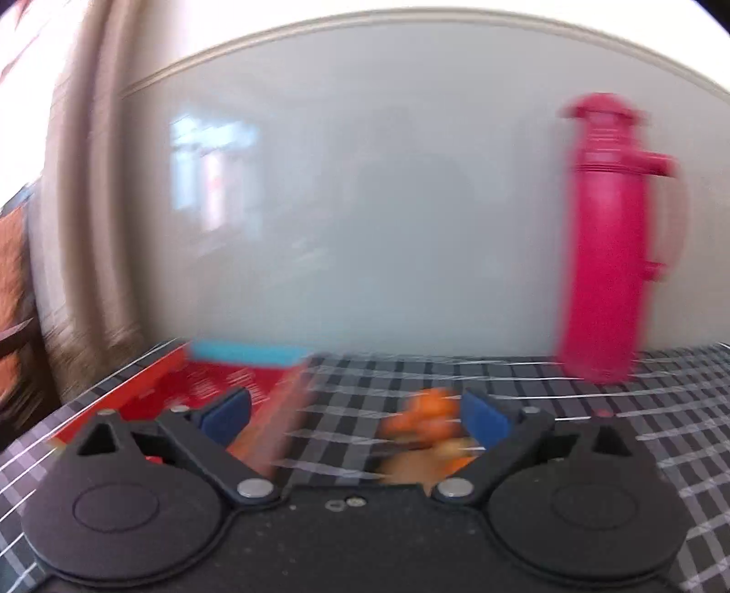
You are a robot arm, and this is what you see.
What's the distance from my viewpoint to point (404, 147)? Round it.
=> Roughly 18 in
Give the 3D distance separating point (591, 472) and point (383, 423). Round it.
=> Roughly 12 in
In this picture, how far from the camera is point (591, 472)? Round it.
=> Roughly 2 in
